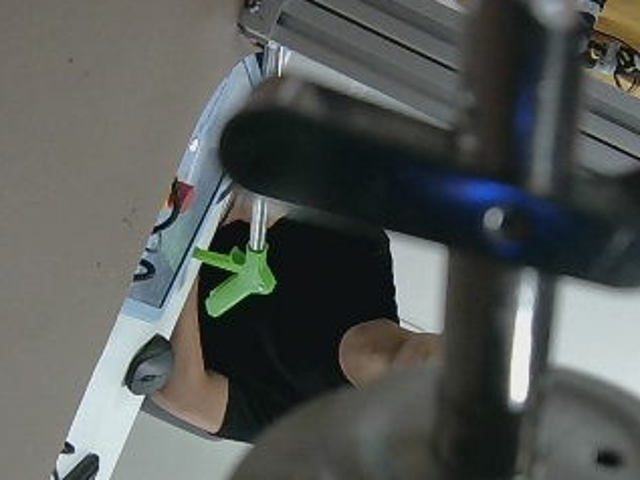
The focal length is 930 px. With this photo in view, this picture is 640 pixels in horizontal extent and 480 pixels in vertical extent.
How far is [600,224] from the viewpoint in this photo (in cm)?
12.3

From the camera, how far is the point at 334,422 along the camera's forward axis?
0.148 metres

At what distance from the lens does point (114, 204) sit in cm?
53.0

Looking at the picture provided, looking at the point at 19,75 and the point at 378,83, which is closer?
the point at 19,75

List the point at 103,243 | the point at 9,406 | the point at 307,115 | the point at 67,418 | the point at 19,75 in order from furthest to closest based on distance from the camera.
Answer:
the point at 67,418 > the point at 103,243 > the point at 9,406 > the point at 19,75 > the point at 307,115

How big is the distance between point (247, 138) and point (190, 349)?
1407 millimetres

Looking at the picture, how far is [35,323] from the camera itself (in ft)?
1.615

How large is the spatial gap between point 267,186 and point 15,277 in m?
0.343

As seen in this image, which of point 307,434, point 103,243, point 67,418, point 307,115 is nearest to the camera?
point 307,115

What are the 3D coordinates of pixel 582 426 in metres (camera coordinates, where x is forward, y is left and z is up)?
(0.146, -0.042, -0.030)

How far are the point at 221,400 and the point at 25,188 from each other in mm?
1181

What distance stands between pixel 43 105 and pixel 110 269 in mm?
196

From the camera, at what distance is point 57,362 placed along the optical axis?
0.559m

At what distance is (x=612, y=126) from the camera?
53.8 centimetres

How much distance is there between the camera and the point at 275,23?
0.567 metres

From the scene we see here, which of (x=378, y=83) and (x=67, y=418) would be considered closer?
(x=378, y=83)

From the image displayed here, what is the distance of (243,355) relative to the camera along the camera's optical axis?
155.5cm

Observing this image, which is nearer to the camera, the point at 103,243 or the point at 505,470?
the point at 505,470

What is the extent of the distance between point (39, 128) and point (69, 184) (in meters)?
0.061

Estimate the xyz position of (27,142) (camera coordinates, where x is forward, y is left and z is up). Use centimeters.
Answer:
(39.2, 12.0, 4.0)

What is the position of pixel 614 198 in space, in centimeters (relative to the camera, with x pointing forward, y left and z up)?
(12.5, -4.0, 0.6)

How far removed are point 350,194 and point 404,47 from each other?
1.459 ft

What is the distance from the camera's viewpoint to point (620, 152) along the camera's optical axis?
0.540 m
